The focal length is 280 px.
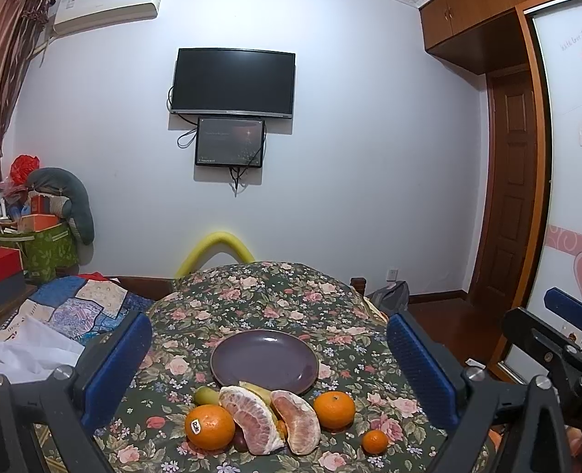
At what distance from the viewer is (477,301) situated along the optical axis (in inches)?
80.78

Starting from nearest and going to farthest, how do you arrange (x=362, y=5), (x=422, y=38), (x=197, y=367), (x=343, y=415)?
(x=343, y=415), (x=197, y=367), (x=362, y=5), (x=422, y=38)

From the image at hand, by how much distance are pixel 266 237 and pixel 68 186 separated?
1327 mm

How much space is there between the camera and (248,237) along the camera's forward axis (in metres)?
1.771

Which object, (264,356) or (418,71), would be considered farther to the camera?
(418,71)

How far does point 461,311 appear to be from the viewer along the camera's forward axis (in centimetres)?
203.1

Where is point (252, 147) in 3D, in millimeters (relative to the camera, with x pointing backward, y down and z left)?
(-1577, -517, 221)

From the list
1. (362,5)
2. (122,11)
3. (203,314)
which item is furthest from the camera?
(362,5)

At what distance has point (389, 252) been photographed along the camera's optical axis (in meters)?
2.007

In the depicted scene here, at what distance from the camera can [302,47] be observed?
1.557 metres

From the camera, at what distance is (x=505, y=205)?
178.1cm

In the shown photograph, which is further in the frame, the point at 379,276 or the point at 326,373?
the point at 379,276

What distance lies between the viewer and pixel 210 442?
10.76 inches

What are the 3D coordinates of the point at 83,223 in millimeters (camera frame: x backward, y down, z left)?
(-1414, -75, 1290)

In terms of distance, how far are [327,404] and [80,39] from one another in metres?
2.419

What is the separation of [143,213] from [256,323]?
1282 millimetres

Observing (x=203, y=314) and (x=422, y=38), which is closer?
(x=203, y=314)

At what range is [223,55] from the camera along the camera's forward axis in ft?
4.653

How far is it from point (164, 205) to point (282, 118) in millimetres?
911

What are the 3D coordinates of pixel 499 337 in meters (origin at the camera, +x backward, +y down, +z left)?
(-1.588, 0.750, -1.579)

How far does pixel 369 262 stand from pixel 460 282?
1.068m

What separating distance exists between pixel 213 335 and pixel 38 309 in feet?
2.416

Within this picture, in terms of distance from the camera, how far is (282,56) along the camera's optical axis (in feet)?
4.884
